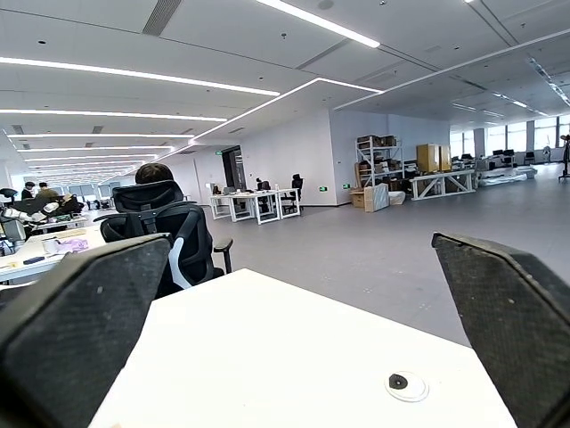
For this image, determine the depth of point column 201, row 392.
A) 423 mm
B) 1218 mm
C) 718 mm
A
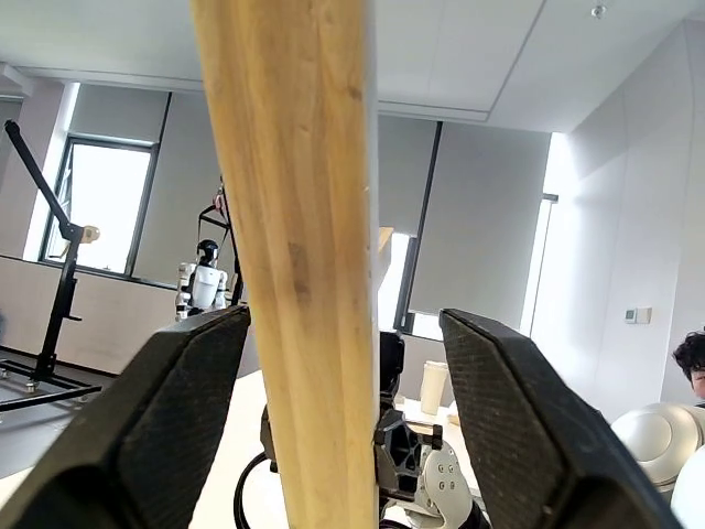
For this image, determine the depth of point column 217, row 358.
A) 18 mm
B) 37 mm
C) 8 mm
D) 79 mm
D
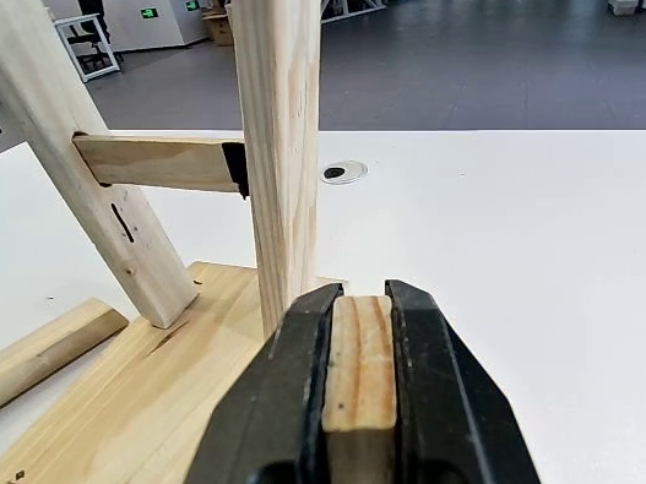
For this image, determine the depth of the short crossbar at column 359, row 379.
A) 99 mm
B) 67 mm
B
